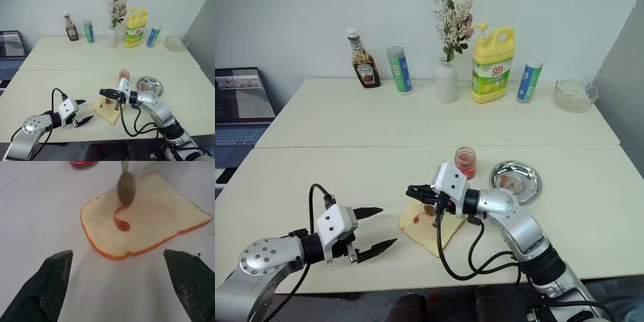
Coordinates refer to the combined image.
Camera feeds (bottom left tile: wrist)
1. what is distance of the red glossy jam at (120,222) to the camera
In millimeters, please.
It's 164 mm away.
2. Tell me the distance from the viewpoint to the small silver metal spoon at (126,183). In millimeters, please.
Roughly 152 mm.
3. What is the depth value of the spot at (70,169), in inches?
10.1 in or so.
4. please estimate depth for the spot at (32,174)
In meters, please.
That's 0.264 m.
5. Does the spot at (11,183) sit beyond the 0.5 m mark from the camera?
Nope
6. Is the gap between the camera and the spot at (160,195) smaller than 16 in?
Yep
